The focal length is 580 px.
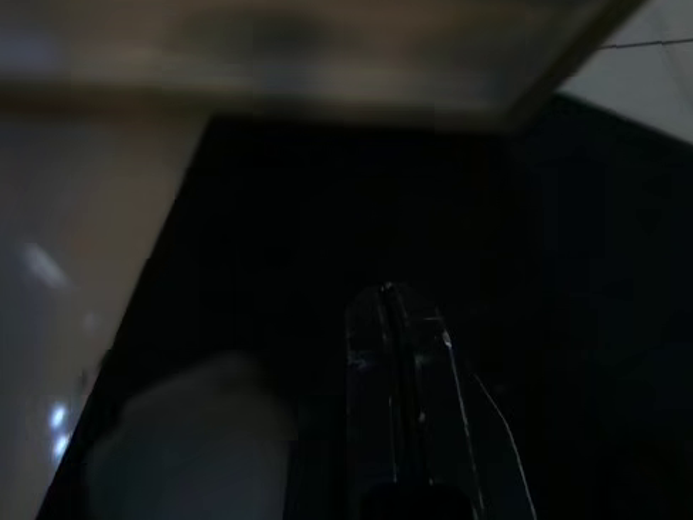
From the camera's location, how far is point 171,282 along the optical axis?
471 mm

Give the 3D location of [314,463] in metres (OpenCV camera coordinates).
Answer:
(-0.004, 0.025, 0.072)

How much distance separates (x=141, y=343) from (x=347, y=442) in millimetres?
410

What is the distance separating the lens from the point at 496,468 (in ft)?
0.23

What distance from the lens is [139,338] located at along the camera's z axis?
17.72 inches

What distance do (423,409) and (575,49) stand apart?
0.48 metres

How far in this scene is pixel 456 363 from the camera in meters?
0.08

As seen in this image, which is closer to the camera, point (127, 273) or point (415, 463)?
point (415, 463)

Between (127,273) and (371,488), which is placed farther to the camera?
(127,273)

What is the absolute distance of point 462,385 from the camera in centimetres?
7.8

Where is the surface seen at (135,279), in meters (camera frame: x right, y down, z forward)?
(-0.169, 0.015, 0.465)

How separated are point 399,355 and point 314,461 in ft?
0.06

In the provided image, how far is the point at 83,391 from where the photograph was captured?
42.6 centimetres

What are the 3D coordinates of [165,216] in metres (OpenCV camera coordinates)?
(-0.153, -0.037, 0.488)

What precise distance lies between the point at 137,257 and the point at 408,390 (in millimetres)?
433

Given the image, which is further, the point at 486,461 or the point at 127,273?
the point at 127,273

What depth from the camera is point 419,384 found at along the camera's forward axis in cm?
7.8

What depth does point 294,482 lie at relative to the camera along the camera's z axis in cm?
7.2

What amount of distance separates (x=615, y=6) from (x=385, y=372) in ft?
1.46

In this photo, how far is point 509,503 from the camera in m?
0.07
